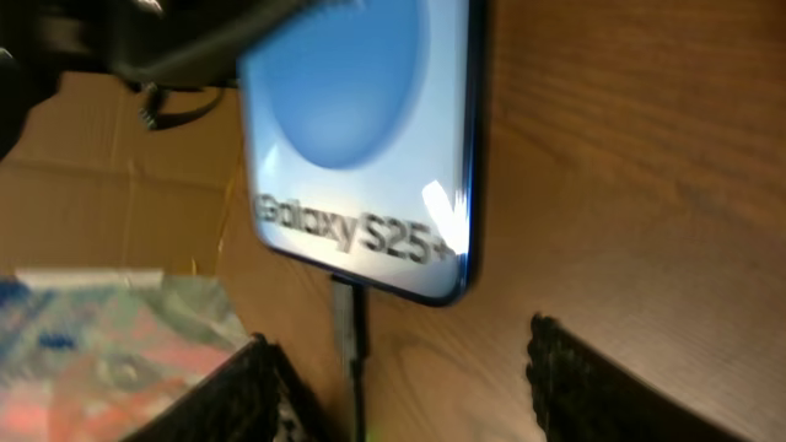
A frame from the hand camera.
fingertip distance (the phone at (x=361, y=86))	64 mm
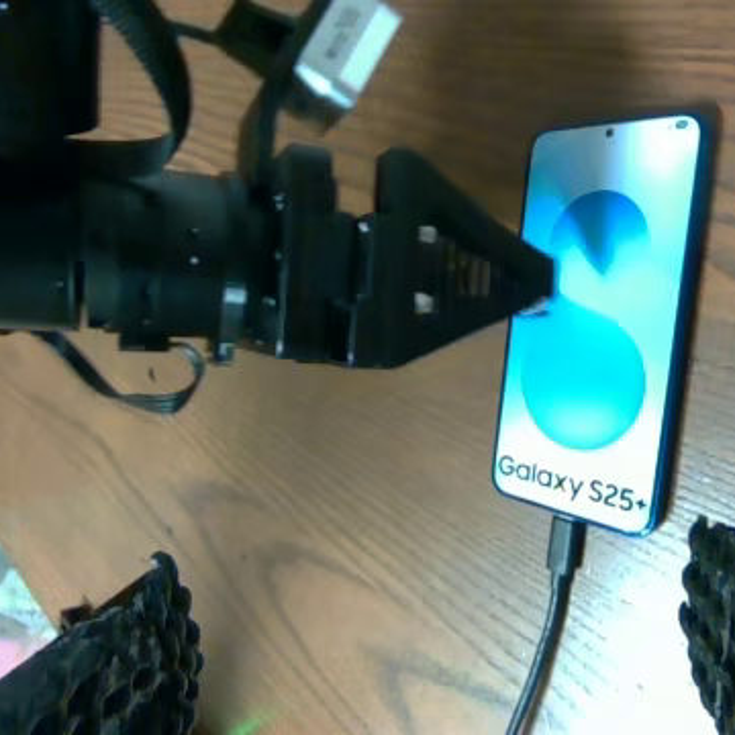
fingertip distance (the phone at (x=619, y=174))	204 mm
